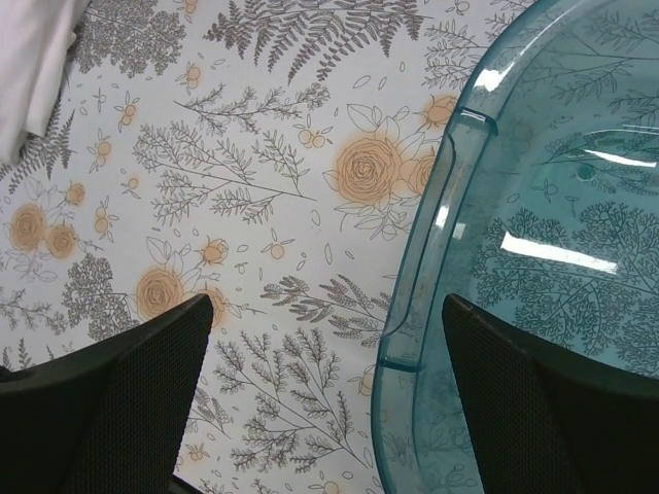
Side of the cloth at [37, 36] with respect to the end effector: left or right?
a. left
b. right
Answer: a
Is the translucent blue plastic tub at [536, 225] at a distance of less than 8 cm from the tips of the gripper fingers?
a. No
b. Yes
Answer: a
Does the TCP fall short of the cloth at [37, 36] after 50 cm along its heading?
a. Yes
b. No
Answer: b
